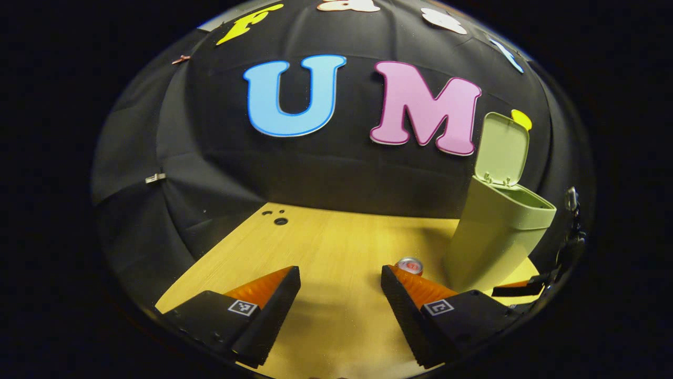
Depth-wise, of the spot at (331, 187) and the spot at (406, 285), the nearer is the spot at (406, 285).
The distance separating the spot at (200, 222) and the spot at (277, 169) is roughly 0.494 m.
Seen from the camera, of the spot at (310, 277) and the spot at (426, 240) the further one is the spot at (426, 240).
